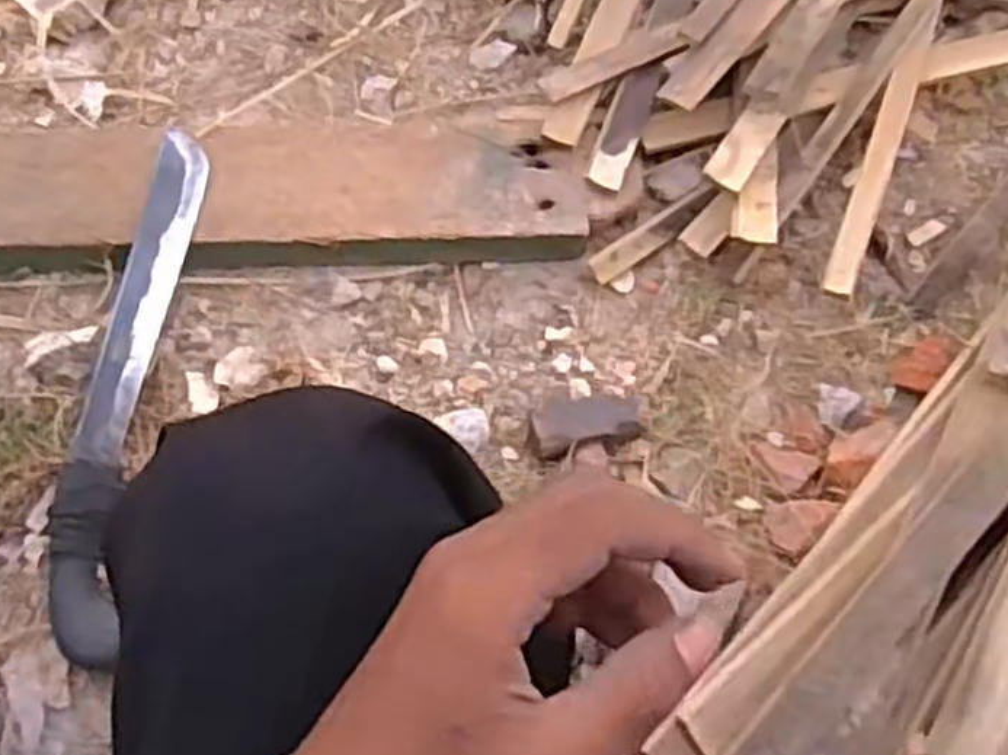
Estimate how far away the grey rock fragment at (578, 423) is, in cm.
78.6
